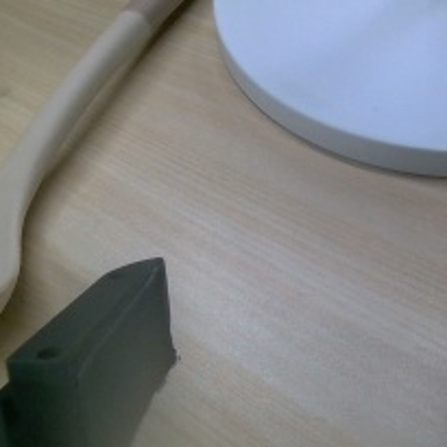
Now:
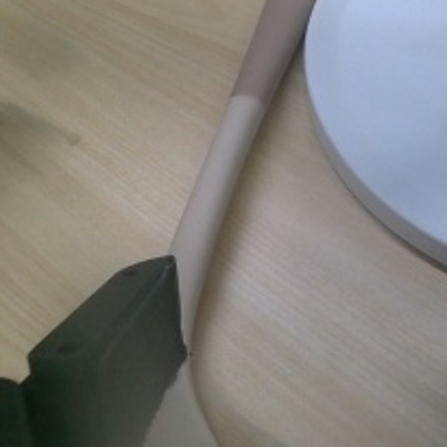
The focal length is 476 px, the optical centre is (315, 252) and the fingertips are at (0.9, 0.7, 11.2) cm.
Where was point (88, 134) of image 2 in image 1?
[17, 86]
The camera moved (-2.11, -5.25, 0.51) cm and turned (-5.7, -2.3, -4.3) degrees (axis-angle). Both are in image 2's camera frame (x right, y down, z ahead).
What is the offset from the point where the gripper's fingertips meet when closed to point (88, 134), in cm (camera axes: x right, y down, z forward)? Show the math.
Match in image 1: (17, 86)
Lens distortion: small
Corrected for the turn = (17, 86) rotated by (5.7, 2.3, 4.3) degrees = (46, 14)
Parallax in y = 14 - 134 = -120 px
Pixels from centre = 14 - 252 = -238 px
Depth = (focal length * move down - pixels from centre * move ahead) / parallax = (476 * (-5.25) - (-238) * 0.51) / (-120) = (-2499 - (-121.38)) / (-120) = -2377.62 / (-120) = 19.8 cm
Right of the camera = (x - centre x) * depth / focal length = (88 - 315) * 19.8 / 476 = -9.4 cm
Down from the camera = (y - centre y) * depth / focal length = (134 - 252) * 19.8 / 476 = -4.9 cm
From the fingertips = (right, down, depth) - fingertips = (-9.4, -4.9, 19.8) - (0.9, 0.7, 11.2) = (-10.3, -5.6, 8.6) cm
Would closing now pinch that exact spot? no
